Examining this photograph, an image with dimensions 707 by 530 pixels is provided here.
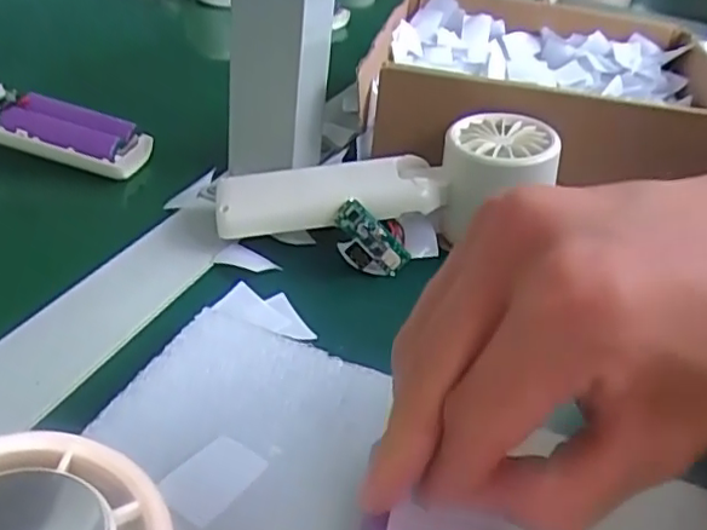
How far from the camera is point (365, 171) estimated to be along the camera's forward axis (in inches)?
13.72

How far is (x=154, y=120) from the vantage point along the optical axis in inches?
39.06

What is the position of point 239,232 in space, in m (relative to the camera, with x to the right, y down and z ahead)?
(-0.053, -0.015, 0.330)

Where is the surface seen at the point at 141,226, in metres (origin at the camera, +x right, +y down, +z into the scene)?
(-0.121, -0.022, 0.404)

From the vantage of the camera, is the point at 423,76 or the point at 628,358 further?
the point at 423,76

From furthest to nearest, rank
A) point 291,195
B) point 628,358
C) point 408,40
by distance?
point 408,40 > point 291,195 > point 628,358

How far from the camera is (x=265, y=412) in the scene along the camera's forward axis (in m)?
0.24

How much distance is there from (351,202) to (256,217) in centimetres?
4.6

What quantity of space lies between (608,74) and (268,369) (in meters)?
0.35

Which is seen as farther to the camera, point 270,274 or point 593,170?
point 593,170

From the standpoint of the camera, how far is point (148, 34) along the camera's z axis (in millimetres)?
865

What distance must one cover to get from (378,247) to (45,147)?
0.19m

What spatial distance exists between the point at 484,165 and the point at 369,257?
67mm

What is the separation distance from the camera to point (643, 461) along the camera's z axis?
16.1 centimetres

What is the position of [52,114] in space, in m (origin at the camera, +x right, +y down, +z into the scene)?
(-0.166, -0.083, 0.389)

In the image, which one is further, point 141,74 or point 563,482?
point 141,74

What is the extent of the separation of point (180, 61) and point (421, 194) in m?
0.63

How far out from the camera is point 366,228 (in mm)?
327

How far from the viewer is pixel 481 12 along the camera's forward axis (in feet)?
1.68

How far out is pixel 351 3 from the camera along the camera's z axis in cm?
102.9

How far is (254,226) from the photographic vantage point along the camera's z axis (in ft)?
1.08

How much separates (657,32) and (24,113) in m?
0.43

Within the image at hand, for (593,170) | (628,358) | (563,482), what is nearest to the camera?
(628,358)
